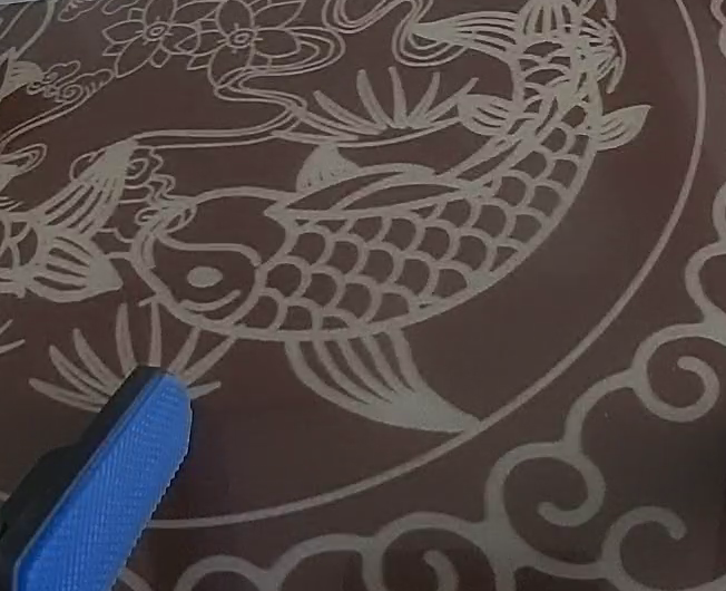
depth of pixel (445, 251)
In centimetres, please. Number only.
13.8

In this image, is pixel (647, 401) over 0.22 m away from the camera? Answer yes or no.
no

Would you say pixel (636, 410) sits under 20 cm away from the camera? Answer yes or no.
yes

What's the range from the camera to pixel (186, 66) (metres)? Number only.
0.172

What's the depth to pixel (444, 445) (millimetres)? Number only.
120

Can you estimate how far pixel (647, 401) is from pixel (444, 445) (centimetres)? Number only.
3.8

